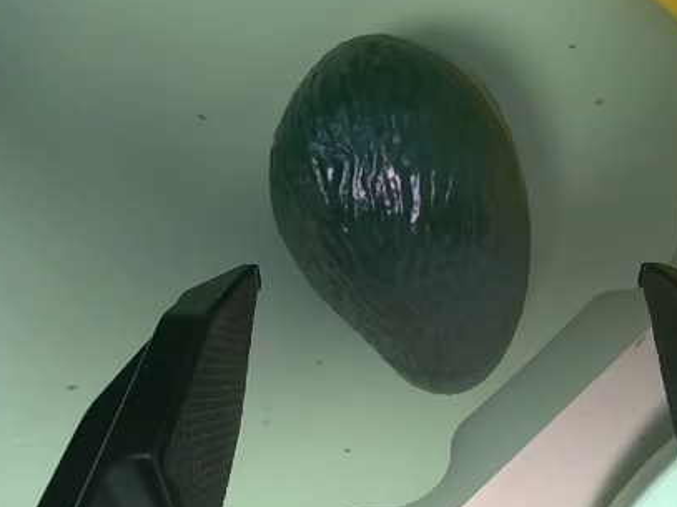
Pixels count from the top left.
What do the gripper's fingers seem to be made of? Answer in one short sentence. They seem to be made of black plastic or rubber.
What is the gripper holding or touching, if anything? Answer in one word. Nothing
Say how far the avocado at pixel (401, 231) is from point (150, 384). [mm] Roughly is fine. Straight line: 66 mm.
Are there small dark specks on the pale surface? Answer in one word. Yes
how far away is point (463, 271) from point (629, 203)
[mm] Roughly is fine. Around 70 mm, point to point.
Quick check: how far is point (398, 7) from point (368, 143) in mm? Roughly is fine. Around 54 mm, point to point.
